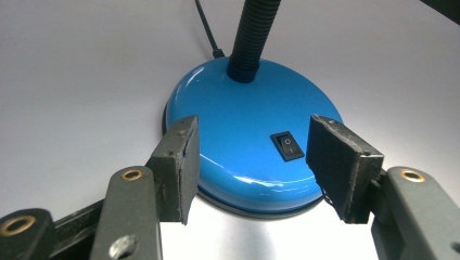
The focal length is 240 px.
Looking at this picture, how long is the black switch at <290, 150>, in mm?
20

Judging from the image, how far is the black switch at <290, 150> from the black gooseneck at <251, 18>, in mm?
89

